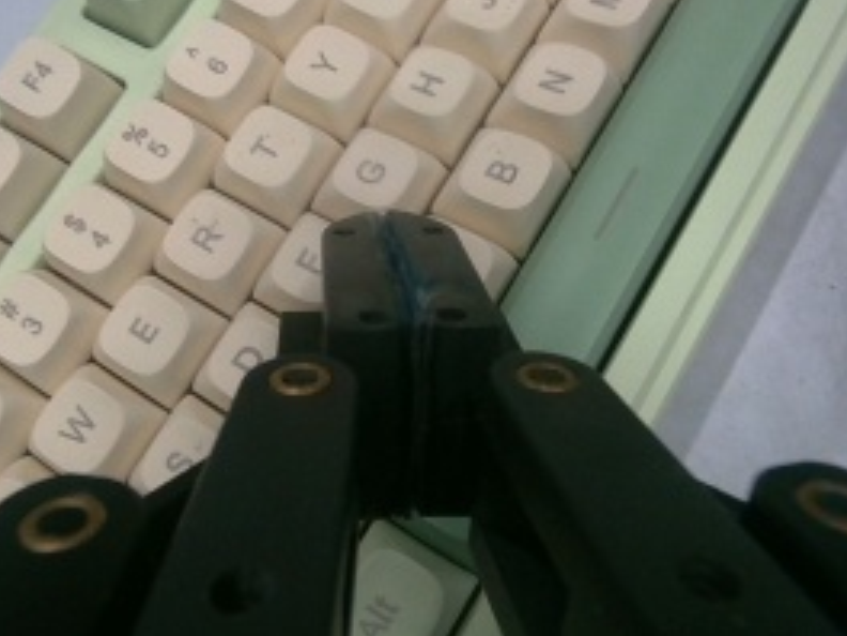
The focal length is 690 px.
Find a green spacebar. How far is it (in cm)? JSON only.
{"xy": [579, 281], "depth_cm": 10.7}
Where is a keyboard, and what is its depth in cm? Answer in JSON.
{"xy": [553, 88], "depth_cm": 11.6}
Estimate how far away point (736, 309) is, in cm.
12.7
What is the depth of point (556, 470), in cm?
6.3
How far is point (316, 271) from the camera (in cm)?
11.2
